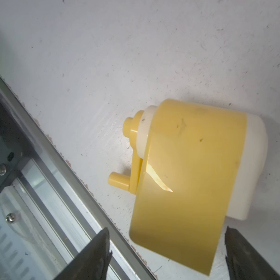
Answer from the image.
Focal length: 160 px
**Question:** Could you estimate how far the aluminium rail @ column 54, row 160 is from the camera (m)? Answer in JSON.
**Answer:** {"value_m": 0.166}

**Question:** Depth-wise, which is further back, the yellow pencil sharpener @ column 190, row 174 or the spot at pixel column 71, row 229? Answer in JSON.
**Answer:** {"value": "spot at pixel column 71, row 229"}

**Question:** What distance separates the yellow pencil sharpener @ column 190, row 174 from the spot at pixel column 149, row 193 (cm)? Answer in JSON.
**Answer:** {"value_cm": 2.4}

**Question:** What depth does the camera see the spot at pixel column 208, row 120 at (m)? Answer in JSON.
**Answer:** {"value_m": 0.081}

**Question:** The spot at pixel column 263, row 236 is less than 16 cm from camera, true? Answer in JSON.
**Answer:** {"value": true}

